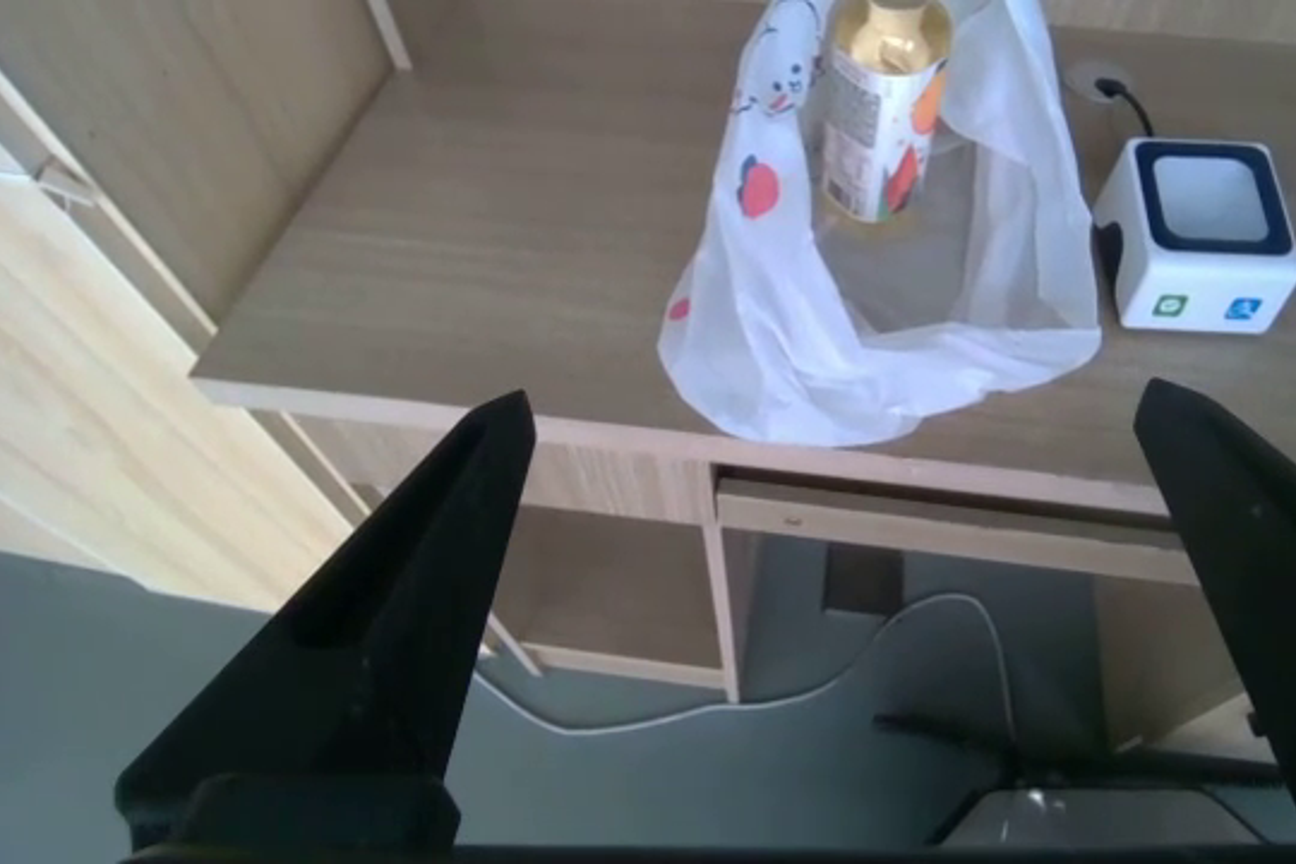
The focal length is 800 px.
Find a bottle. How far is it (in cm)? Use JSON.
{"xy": [889, 49], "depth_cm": 45.6}
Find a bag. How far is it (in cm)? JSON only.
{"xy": [841, 332], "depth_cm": 36.5}
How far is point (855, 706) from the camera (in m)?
1.093
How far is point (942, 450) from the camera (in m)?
0.465
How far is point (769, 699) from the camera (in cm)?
109.8
